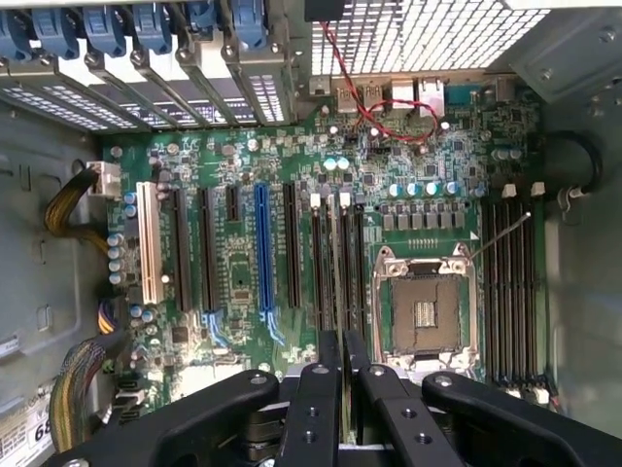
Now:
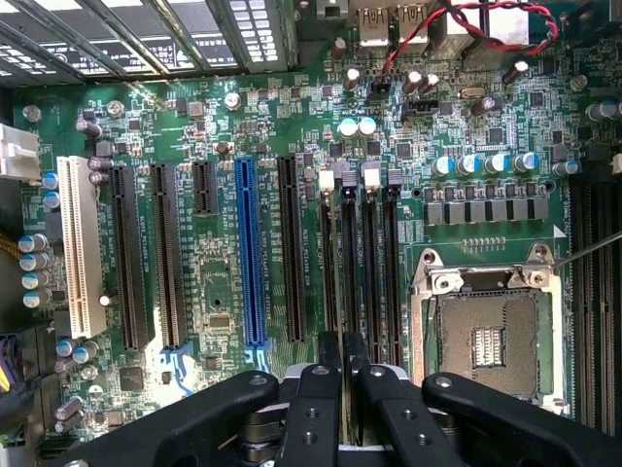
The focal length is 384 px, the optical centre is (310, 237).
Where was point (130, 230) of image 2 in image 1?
[182, 231]
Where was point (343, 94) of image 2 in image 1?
[327, 141]
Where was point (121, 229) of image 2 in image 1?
[177, 231]
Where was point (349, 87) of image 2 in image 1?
[331, 136]
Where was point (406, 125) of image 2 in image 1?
[370, 162]
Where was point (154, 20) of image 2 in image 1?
[197, 89]
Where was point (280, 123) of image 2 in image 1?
[285, 160]
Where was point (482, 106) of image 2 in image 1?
[420, 151]
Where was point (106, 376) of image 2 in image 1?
[162, 332]
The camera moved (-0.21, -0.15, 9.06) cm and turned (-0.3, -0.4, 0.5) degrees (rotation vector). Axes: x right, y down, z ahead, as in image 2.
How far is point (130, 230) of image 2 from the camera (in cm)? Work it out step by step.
Match in image 1: (182, 231)
Lens distortion: small
With the camera's turn undone = (182, 231) rotated by (0.3, 0.4, -0.5) degrees = (185, 230)
Shift in x = 185 - 130 = 55 px
Pixels from centre = 185 - 310 = -125 px
Depth = (focal length · move right - pixels from centre · move ahead) / shift = (384 · (-0.21) - (-125) · 9.06) / 55 = (-80.64 - (-1132.5)) / 55 = 1051.86 / 55 = 19.1 cm
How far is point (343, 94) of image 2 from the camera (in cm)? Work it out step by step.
Match in image 1: (327, 141)
Lens distortion: small
With the camera's turn undone = (327, 141) rotated by (0.3, 0.4, -0.5) degrees = (329, 139)
Shift in y = 139 - 94 = 45 px
Pixels from centre = 139 - 237 = -98 px
Depth = (focal length · move down - pixels from centre · move ahead) / shift = (384 · (-0.15) - (-98) · 9.06) / 45 = (-57.6 - (-887.88)) / 45 = 830.28 / 45 = 18.5 cm
